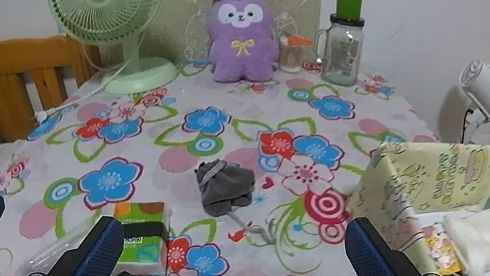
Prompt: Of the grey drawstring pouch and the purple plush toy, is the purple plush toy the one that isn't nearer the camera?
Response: Yes

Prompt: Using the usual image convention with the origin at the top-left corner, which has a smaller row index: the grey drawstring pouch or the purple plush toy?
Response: The purple plush toy

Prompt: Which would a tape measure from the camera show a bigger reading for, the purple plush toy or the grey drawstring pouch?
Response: The purple plush toy

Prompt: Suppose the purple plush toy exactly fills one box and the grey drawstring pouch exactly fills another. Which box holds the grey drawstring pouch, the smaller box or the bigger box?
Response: The smaller box

